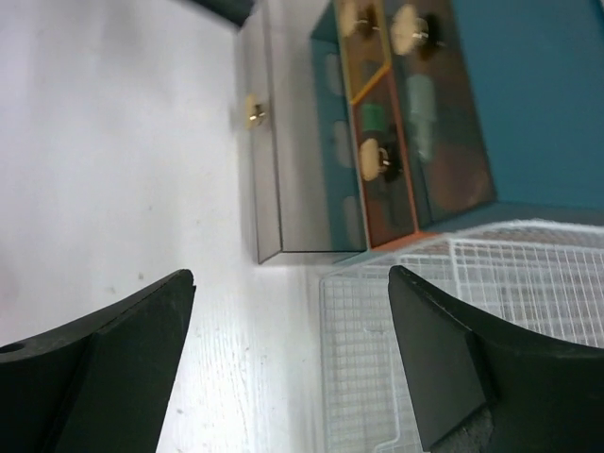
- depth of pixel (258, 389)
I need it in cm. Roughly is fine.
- 37cm
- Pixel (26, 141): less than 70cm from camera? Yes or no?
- yes
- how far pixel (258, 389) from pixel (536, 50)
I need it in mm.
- 399mm
